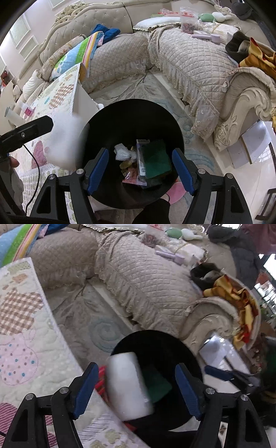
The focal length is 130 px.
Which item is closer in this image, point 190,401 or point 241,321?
point 190,401

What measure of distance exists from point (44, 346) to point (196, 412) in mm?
205

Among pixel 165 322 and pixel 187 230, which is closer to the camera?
pixel 165 322

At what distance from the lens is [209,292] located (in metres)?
0.537

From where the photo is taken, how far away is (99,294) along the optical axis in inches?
37.32

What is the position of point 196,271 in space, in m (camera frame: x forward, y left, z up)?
(0.646, -0.350, 0.382)

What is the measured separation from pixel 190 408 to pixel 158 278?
2.140ft

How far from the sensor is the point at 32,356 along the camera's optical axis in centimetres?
14.2

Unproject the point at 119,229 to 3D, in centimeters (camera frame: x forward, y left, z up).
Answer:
(86.6, 16.2, 95.4)

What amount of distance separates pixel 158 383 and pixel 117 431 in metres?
0.216

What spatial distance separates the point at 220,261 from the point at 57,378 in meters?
1.235

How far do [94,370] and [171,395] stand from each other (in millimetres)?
276

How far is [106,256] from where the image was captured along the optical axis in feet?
2.678

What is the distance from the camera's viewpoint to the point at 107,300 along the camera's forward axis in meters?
0.943

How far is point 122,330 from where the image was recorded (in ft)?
2.763

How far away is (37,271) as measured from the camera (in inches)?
23.43

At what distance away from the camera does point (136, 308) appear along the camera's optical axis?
2.574ft

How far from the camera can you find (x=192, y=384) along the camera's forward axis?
0.272 feet

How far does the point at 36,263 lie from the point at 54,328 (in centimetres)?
78.5

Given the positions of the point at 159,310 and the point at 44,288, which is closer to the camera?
the point at 159,310

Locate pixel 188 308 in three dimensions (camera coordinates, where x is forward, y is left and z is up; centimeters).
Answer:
(57.1, -23.7, 12.7)

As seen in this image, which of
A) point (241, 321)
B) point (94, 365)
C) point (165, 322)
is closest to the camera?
point (94, 365)

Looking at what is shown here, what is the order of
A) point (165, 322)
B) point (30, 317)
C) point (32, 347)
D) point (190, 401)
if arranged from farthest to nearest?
point (165, 322) → point (30, 317) → point (32, 347) → point (190, 401)
